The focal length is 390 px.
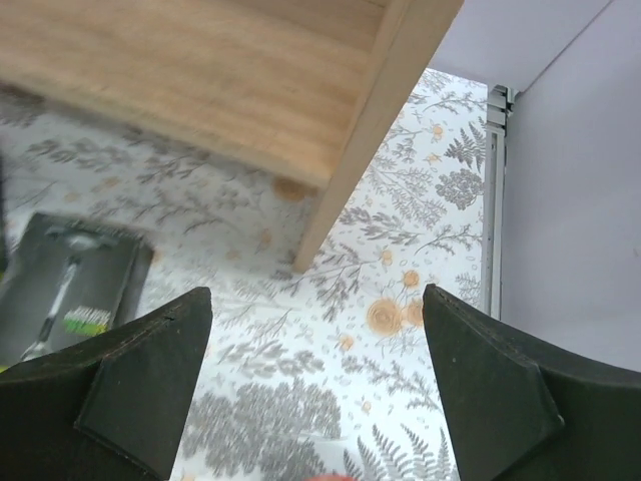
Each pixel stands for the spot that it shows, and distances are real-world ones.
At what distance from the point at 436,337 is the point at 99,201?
0.398m

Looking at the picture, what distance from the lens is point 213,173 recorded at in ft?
1.460

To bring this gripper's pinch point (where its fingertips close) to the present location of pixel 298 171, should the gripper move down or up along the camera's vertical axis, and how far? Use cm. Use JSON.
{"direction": "up", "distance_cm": 6.1}

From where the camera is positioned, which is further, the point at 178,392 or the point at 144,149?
the point at 144,149

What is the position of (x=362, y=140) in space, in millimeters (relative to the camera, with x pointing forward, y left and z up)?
(189, -20, 50)

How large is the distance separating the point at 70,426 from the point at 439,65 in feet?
1.970

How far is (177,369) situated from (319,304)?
12.34 inches

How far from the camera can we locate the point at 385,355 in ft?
1.370

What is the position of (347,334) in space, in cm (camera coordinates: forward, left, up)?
(41.7, -2.8, -9.5)

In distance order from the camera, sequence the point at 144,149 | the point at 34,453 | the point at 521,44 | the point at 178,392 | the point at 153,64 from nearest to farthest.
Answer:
1. the point at 34,453
2. the point at 178,392
3. the point at 153,64
4. the point at 144,149
5. the point at 521,44

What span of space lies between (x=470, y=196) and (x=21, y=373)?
0.500m

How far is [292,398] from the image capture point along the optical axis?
0.388 m

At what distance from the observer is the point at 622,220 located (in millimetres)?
355

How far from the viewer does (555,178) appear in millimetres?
456

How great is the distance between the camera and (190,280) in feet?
1.329

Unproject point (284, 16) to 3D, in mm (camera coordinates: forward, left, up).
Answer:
(257, 24, 150)

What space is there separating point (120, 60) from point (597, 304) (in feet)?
1.404

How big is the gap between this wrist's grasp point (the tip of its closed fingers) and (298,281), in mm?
277

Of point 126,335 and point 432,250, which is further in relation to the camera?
point 432,250

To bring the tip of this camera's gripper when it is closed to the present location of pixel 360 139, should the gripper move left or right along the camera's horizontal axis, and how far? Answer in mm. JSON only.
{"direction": "right", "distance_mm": 21}

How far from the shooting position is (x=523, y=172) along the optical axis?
519mm

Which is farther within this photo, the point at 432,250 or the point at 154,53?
the point at 432,250

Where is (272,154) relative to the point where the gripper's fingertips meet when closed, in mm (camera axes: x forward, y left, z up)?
(76, 26, 71)

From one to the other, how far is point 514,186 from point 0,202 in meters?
0.603

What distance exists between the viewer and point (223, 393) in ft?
1.241

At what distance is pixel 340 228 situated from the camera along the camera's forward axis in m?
0.453

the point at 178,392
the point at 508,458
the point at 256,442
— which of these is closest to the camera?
the point at 508,458
